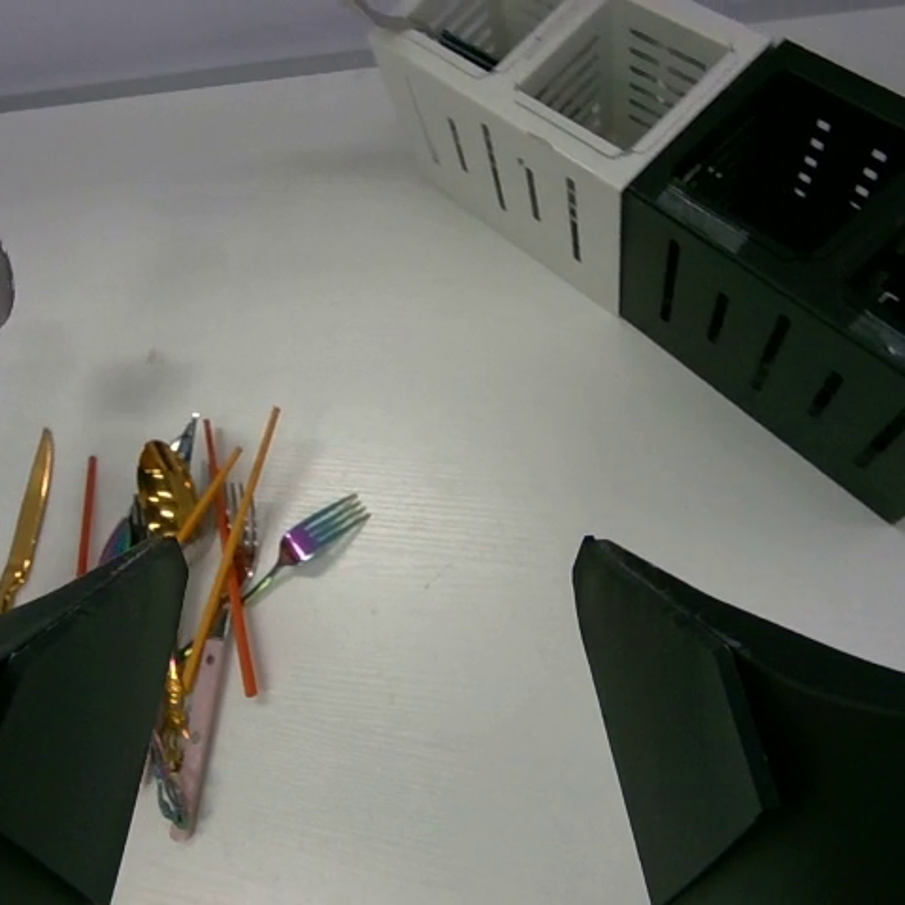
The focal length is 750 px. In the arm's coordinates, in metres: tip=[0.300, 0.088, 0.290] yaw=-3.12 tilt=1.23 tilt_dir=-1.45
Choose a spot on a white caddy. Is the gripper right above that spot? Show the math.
White caddy: pixel (532, 131)
Where the gripper would land: (521, 665)
Gap right in the image ≈ 0.035 m
Gap up in the image ≈ 0.249 m
Image right, in the arm's axes = (cos(yaw), sin(yaw)) = (cos(-3.12), sin(-3.12)) = (-1.000, -0.022)
Image up, in the arm's axes = (-sin(yaw), cos(yaw)) = (0.022, -1.000)
Move = gap right · image right + gap up · image up = 0.035 · (-1.000, -0.022) + 0.249 · (0.022, -1.000) = (-0.030, -0.250) m
Target = tip + move = (0.300, 0.088) + (-0.030, -0.250) = (0.270, -0.162) m
Distance to move = √((-0.030)² + (-0.250)²) = 0.252 m
Lined up (within 0.02 m)? 0.252 ≥ 0.02, so no
